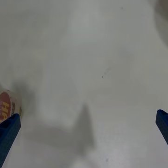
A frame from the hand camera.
Farther one, pixel 73,52 or pixel 63,164?
Answer: pixel 73,52
What's the spatial distance between pixel 98,155 and pixel 63,164? Give it in cm. No need to be exact.
Answer: 6
how far pixel 69,149 from pixel 126,76
Give it in cm. No need to be exact.
Answer: 17
depth of pixel 114,115
Give it in cm. No need to be exact.
Answer: 34
What's the distance to pixel 59,122 from the camera position? Give it in cm. No need to be exact.
Answer: 33
What's the z-distance of pixel 126,76 from the camera? Give it in cm. No need to be exact.
Answer: 36
Is pixel 98,155 at less than 70 cm from the camera? (Y/N)
Answer: Y
